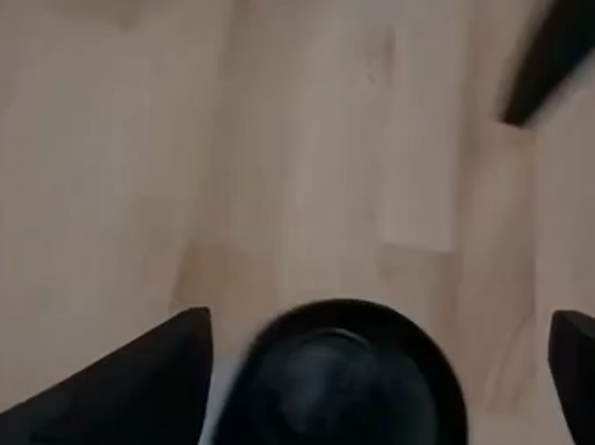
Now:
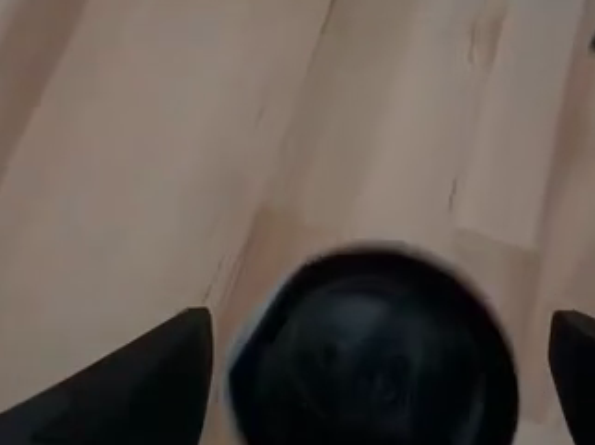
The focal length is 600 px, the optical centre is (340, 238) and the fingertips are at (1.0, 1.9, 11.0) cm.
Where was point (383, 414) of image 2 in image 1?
out of view
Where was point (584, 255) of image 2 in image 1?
[497, 251]
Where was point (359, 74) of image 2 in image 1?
[267, 103]
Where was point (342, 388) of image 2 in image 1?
[313, 438]
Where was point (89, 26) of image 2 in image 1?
out of view
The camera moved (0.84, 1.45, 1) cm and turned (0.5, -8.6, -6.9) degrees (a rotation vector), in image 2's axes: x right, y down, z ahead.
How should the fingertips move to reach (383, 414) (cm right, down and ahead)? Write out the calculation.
In image 1: out of view, so can't triangulate
Depth: about 10.7 cm
Right of the camera = (x - centre x) * depth / focal length = (383 - 340) * 10.7 / 600 = 0.8 cm
Down from the camera = (y - centre y) * depth / focal length = (414 - 238) * 10.7 / 600 = 3.1 cm
From the fingertips = (right, down, depth) - fingertips = (0.8, 3.1, 10.7) - (1.0, 1.9, 11.0) = (-0.2, 1.2, -0.3) cm
Between the fingers? maybe
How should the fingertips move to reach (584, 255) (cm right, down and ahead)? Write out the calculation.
In image 1: (497, 251)
Lens distortion: small
With the camera's turn undone = (497, 251) rotated by (-0.5, 8.6, 6.9) degrees = (595, 282)
Parallax in y = 282 - 255 = 27 px
Pixels from centre = 282 - 238 = 44 px
Depth = (focal length * move down - pixels from centre * move ahead) / parallax = (600 * 1.45 - 44 * 1) / 27 = (870 - 44) / 27 = 826 / 27 = 30.6 cm
Right of the camera = (x - centre x) * depth / focal length = (584 - 340) * 30.6 / 600 = 12.4 cm
Down from the camera = (y - centre y) * depth / focal length = (255 - 238) * 30.6 / 600 = 0.9 cm
From the fingertips = (right, down, depth) - fingertips = (12.4, 0.9, 30.6) - (1.0, 1.9, 11.0) = (11.4, -1.0, 19.6) cm
Between the fingers? no
